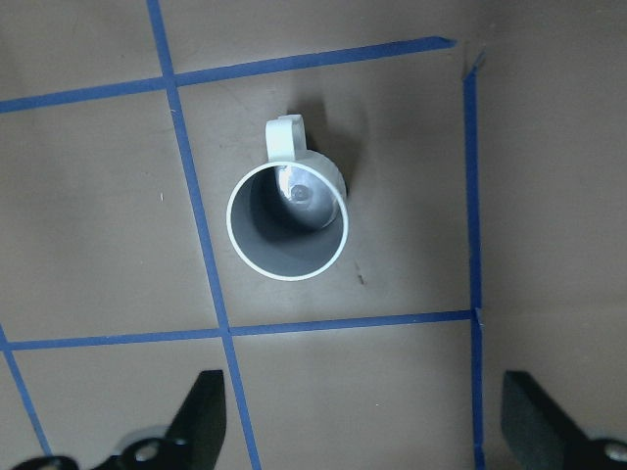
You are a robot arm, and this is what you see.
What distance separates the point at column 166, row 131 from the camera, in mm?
390 millimeters
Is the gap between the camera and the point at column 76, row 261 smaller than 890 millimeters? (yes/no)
Yes
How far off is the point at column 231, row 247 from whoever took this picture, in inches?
16.6 inches
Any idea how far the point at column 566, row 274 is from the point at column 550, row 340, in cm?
6.8 centimeters
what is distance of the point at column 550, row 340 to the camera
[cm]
42.8 centimeters
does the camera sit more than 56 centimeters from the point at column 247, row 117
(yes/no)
No
